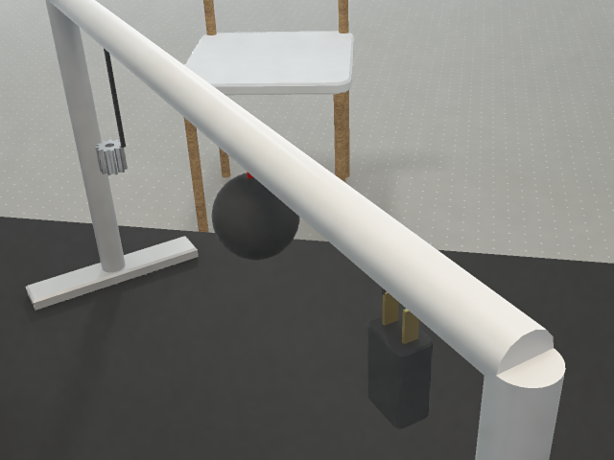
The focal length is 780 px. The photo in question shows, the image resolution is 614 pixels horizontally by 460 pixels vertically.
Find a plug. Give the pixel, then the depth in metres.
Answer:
(399, 365), 0.281 metres

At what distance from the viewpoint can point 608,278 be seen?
2.351ft

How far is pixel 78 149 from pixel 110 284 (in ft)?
0.45

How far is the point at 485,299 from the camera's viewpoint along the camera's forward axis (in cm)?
23.1

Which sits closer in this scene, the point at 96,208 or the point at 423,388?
the point at 423,388

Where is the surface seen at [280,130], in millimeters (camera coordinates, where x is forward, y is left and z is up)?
(2764, 94, 353)

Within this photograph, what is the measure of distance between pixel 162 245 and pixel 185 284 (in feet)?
0.19

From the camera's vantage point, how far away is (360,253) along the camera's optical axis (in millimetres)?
270

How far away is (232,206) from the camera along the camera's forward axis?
0.36m

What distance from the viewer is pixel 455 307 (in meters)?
0.23

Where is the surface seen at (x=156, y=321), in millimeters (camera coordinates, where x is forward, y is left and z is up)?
(686, 132, -81)

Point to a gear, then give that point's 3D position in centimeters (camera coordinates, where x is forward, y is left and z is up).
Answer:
(111, 157), at (56.5, 14.2, 5.3)

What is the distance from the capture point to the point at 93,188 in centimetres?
68.6

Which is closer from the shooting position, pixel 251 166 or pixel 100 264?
pixel 251 166

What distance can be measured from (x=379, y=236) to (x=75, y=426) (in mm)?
400

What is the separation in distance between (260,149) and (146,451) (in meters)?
0.31

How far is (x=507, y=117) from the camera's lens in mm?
2790

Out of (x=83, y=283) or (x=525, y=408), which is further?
(x=83, y=283)

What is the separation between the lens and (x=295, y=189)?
0.30 metres
